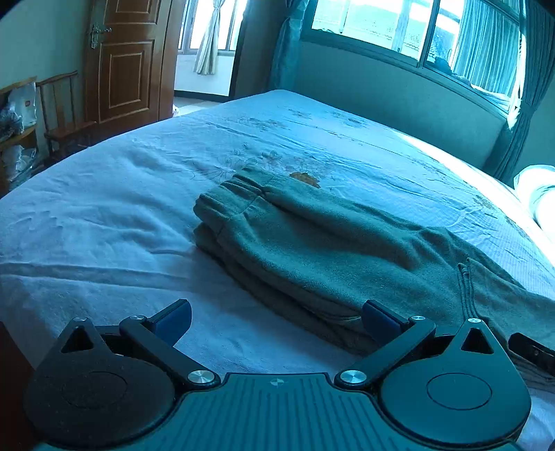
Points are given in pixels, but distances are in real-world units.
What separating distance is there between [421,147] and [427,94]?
0.768 m

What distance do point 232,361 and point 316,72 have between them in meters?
1.766

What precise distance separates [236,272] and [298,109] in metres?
0.868

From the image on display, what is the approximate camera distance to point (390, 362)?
67 mm

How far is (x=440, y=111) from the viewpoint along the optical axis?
1.328 meters

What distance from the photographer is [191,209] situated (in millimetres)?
311

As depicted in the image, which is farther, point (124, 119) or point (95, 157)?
point (124, 119)

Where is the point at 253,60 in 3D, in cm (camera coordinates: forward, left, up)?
(148.5, 16.7, 125.8)

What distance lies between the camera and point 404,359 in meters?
0.070

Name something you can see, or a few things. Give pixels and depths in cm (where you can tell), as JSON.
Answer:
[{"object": "stacked pants", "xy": [312, 239], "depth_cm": 28.0}, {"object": "chair", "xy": [66, 115]}]

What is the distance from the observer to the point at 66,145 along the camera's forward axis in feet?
3.983

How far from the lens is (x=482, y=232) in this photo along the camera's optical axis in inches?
17.35

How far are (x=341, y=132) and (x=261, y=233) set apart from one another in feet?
2.143

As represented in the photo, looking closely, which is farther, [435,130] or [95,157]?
[435,130]

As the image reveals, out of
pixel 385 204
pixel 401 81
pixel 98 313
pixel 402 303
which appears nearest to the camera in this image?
pixel 98 313

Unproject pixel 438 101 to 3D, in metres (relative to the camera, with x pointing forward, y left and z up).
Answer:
(1.299, -1.077, 0.933)

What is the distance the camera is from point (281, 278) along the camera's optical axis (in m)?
0.211

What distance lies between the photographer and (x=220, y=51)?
2.747 m
